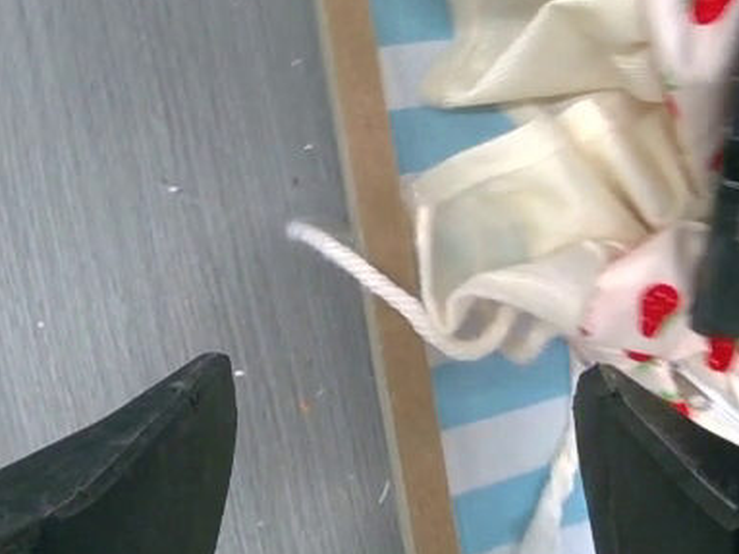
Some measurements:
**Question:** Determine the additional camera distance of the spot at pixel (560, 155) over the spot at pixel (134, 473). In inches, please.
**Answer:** Around 5.1 in deeper.

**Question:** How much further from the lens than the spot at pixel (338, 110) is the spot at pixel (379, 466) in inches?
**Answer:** It's 4.8 in farther away.

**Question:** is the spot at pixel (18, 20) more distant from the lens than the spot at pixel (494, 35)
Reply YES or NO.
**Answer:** YES

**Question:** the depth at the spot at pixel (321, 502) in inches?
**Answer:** Close to 13.4 in.

